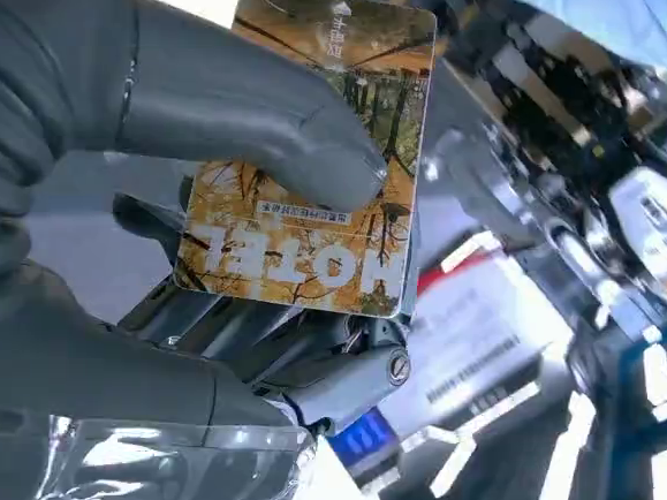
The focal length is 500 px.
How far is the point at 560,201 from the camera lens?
189.1cm

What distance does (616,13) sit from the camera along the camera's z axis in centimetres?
68.7

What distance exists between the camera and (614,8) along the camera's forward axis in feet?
2.251

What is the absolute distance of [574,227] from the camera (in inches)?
73.57

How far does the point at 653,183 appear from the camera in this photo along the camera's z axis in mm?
1631

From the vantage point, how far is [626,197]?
1.678 m

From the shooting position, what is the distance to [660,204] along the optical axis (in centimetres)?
162.7

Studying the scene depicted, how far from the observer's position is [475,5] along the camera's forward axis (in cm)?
197.2
